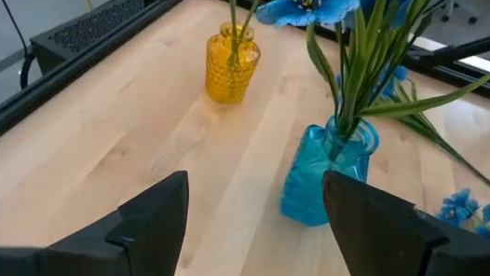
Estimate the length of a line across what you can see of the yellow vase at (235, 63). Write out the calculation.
Physical size ~ 6.7 cm
Endpoints: (207, 62), (256, 64)
Size in pixels = sqrt((256 - 207)**2 + (64 - 62)**2) = 49 px
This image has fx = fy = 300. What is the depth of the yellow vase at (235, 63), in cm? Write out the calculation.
Depth = focal length * physical size / size in pixels = 300 * 6.7 / 49 = 41.0 cm
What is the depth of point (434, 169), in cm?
43.2
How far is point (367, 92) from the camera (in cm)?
20.8
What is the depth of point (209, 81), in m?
0.44
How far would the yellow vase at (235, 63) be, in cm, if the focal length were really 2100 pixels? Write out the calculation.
Depth = focal length * physical size / size in pixels = 2100 * 6.7 / 49 = 287.1 cm
